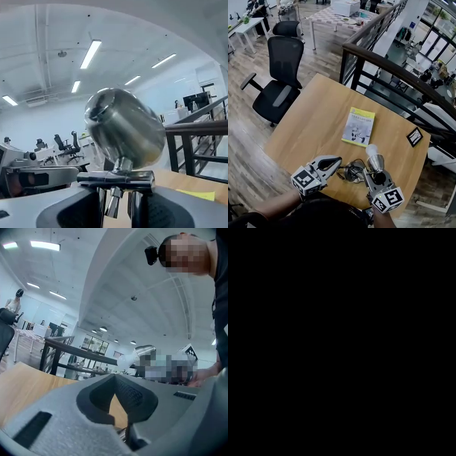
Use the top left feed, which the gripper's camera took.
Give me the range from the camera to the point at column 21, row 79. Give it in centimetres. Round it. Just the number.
361

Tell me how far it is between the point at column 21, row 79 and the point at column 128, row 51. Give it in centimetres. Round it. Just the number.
433

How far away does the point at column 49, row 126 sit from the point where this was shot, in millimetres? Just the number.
5458

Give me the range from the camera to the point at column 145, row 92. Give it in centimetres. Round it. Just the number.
607

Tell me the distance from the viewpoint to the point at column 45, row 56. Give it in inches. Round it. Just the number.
119

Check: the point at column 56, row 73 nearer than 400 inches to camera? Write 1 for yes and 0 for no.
1

